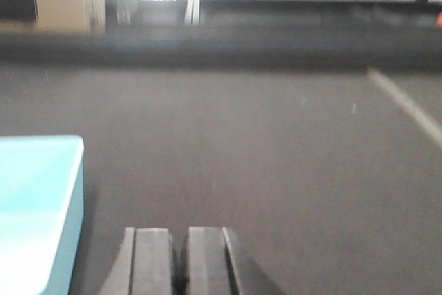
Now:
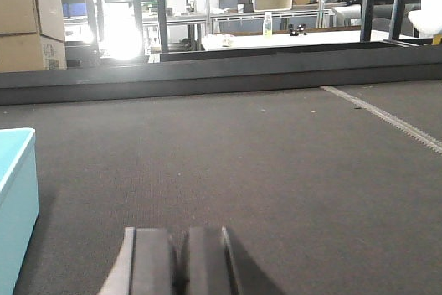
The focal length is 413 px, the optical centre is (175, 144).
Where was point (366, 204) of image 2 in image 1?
[392, 245]
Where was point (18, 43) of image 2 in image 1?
[60, 1]
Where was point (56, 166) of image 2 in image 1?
[97, 155]
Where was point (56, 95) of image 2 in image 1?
[95, 58]
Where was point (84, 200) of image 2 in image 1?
[123, 204]
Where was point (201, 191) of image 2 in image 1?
[234, 206]
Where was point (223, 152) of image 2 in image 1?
[258, 156]
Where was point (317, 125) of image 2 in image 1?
[357, 128]
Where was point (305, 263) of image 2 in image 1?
out of view
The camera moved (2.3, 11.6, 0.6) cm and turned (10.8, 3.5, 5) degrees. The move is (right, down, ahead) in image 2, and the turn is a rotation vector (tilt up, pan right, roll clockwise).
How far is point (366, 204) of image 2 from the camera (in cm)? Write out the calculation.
In image 1: (392, 245)
Lens distortion: small
Corrected for the turn = (392, 245) rotated by (-10.8, -3.5, -5) degrees = (384, 308)
Parallax in y = 308 - 204 = 104 px
Pixels from centre = 308 - 144 = 164 px
Depth = (focal length · move down - pixels from centre · move ahead) / parallax = (413 · 11.6 - 164 · 0.6) / 104 = (4790.8 - 98.4) / 104 = 4692.4 / 104 = 45.1 cm
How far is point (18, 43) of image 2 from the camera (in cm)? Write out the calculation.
In image 1: (60, 1)
Lens distortion: small
Corrected for the turn = (60, 1) rotated by (-10.8, -3.5, -5) degrees = (29, 93)
Parallax in y = 93 - 43 = 50 px
Pixels from centre = 93 - 144 = -51 px
Depth = (focal length · move down - pixels from centre · move ahead) / parallax = (413 · 11.6 - (-51) · 0.6) / 50 = (4790.8 - (-30.6)) / 50 = 4821.4 / 50 = 96.4 cm
